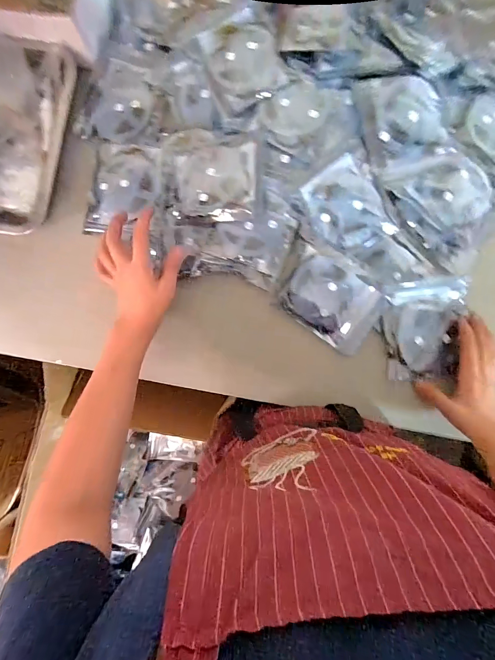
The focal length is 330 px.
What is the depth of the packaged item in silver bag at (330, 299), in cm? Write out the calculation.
Endpoints: (292, 272), (372, 329)
True size ≈ 15.0 cm
Size in pixels = sqrt((372 - 292)^2 + (329 - 272)^2) = 98 px
Depth = focal length * true size / size in pixels = 330 * 15.0 / 98 = 50.5 cm
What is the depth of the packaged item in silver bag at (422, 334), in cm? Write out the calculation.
Endpoints: (423, 278), (424, 378)
True size ≈ 14.7 cm
Size in pixels = sqrt((424 - 423)^2 + (378 - 278)^2) = 100 px
Depth = focal length * true size / size in pixels = 330 * 14.7 / 100 = 48.5 cm
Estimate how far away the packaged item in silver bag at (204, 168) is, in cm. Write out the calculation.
Endpoints: (161, 170), (257, 170)
True size ≈ 14.3 cm
Size in pixels = 257 - 161 = 96 px
Depth = focal length * true size / size in pixels = 330 * 14.3 / 96 = 49.2 cm
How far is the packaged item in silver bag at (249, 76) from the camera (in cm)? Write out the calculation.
Endpoints: (227, 24), (256, 106)
True size ≈ 12.7 cm
Size in pixels = sqrt((256 - 227)^2 + (106 - 24)^2) = 87 px
Depth = focal length * true size / size in pixels = 330 * 12.7 / 87 = 48.2 cm
